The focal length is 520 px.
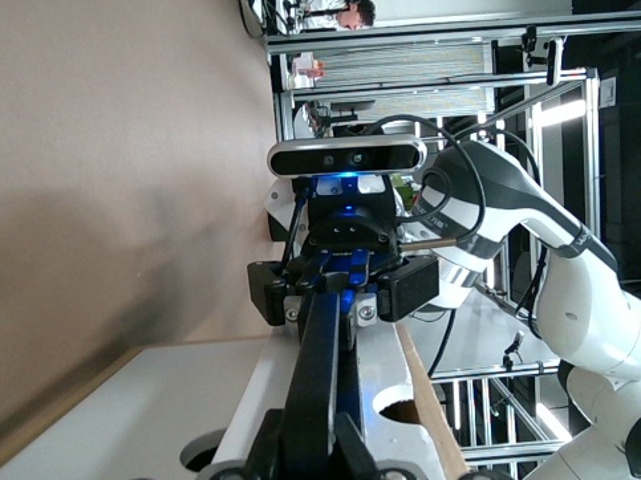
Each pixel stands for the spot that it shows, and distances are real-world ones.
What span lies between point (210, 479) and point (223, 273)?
23.59 inches

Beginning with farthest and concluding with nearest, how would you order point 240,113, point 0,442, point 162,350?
point 240,113 → point 162,350 → point 0,442

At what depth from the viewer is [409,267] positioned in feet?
1.116

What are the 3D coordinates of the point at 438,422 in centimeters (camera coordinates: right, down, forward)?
(5.0, 7.7, 21.3)

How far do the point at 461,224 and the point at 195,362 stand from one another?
29.1 centimetres

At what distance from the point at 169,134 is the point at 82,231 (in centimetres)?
21.7

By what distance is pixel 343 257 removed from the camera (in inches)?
13.18

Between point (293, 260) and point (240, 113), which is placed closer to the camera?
point (293, 260)

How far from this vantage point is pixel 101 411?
28.9 centimetres

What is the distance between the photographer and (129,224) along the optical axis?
414 mm

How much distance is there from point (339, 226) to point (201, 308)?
298 millimetres

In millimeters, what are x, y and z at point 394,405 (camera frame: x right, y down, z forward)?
(35, 77, 236)

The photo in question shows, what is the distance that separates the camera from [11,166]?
0.272m

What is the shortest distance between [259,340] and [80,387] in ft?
0.420

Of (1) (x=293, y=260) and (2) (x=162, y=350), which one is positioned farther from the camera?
(2) (x=162, y=350)

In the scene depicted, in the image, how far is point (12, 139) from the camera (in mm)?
275

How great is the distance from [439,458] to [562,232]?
0.398m

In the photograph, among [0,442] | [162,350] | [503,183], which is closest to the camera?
[0,442]

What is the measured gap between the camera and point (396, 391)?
0.231 m

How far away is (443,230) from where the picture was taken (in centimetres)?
51.9

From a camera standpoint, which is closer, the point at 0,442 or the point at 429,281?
the point at 0,442

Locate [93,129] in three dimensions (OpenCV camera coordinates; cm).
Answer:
(-15.9, -7.8, 36.6)

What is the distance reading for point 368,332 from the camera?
0.990 feet
